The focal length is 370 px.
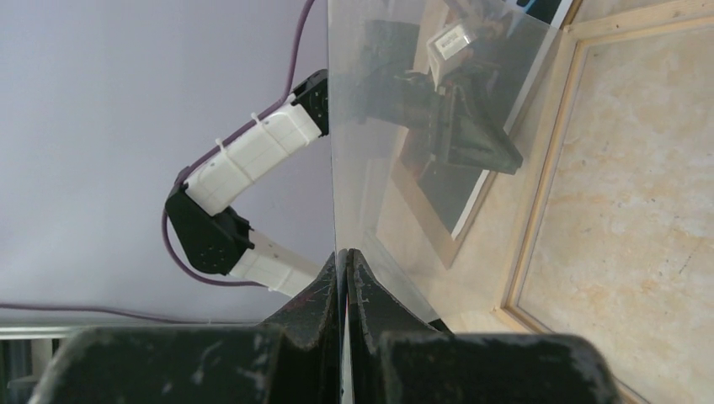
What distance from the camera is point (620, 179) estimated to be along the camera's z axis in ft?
1.079

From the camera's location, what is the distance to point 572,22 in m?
0.395

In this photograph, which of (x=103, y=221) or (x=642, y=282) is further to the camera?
(x=103, y=221)

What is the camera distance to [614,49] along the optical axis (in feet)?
1.135

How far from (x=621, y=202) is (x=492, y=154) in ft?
0.459

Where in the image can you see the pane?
[422,126]

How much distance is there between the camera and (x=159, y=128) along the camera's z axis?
0.734m

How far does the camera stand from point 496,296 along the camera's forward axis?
457 mm

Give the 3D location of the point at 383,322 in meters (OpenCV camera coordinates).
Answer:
(0.006, 0.025, 0.077)

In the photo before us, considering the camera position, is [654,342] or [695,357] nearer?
[695,357]

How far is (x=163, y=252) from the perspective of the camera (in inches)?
32.20

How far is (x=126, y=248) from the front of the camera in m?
0.792

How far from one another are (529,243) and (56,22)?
33.28 inches

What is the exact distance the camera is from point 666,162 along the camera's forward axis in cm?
29.5

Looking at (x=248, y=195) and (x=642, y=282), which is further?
(x=248, y=195)

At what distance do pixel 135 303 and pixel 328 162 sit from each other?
1.821 feet

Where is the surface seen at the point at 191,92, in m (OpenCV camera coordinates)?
(-0.334, -0.227, 0.729)

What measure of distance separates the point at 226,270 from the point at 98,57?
505 mm
